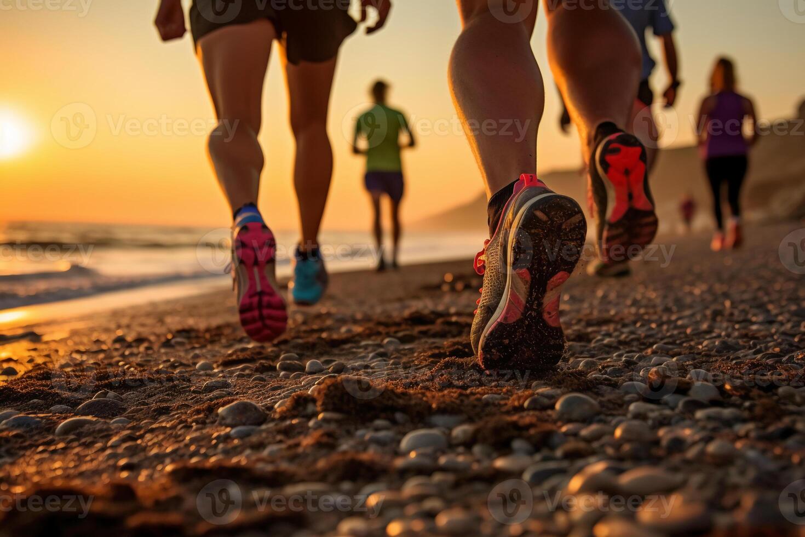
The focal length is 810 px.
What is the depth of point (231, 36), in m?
1.602
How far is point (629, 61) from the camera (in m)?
1.538
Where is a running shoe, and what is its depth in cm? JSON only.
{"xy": [527, 279], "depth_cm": 114.8}
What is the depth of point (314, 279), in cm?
199.3
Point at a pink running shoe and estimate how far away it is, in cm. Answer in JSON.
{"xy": [258, 283], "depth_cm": 146.1}
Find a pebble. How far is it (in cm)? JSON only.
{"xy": [647, 480], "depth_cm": 84.8}
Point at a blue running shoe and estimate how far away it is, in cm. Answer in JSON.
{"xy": [308, 278], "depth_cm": 198.3}
